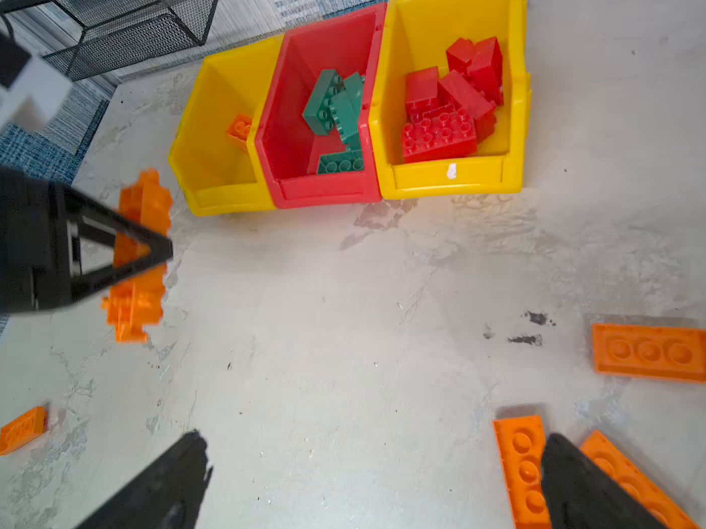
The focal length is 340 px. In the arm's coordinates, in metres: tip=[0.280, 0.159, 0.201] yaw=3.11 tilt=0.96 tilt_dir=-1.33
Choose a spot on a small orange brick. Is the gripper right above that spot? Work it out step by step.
Small orange brick: at (518, 431)
Where the gripper would land: (461, 447)
Offset right in the image ~ 0.041 m
Offset up in the image ~ 0.008 m
Image right, in the arm's axes = (cos(yaw), sin(yaw)) = (cos(3.11), sin(3.11)) = (-1.000, 0.032)
Image up, in the arm's axes = (-sin(yaw), cos(yaw)) = (-0.032, -1.000)
Move = offset right * image right + offset up * image up = 0.041 * (-1.000, 0.032) + 0.008 * (-0.032, -1.000) = (-0.041, -0.007) m
Goal = tip + move = (0.280, 0.159) + (-0.041, -0.007) = (0.239, 0.152) m
Distance to move = sqrt((-0.041)**2 + (-0.007)**2) = 0.042 m
Lined up (within 0.02 m)? 0.042 >= 0.02, so no
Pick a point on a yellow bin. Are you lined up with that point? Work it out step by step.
Yellow bin: at (475, 9)
Where the gripper would land: (461, 447)
Offset right in the image ~ 0.062 m
Offset up in the image ~ 0.341 m
Image right, in the arm's axes = (cos(yaw), sin(yaw)) = (cos(3.11), sin(3.11)) = (-1.000, 0.032)
Image up, in the arm's axes = (-sin(yaw), cos(yaw)) = (-0.032, -1.000)
Move = offset right * image right + offset up * image up = 0.062 * (-1.000, 0.032) + 0.341 * (-0.032, -1.000) = (-0.073, -0.339) m
Goal = tip + move = (0.280, 0.159) + (-0.073, -0.339) = (0.207, -0.180) m
Distance to move = sqrt((-0.073)**2 + (-0.339)**2) = 0.347 m
Lined up (within 0.02 m)? 0.347 >= 0.02, so no
